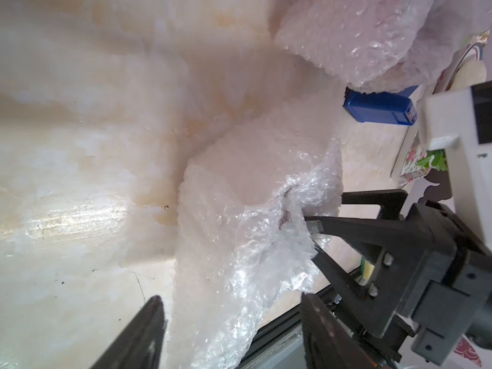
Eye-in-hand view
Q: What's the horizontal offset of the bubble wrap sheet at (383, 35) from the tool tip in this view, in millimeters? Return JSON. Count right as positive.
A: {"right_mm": 84}
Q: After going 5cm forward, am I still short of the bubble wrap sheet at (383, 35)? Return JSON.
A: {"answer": true}
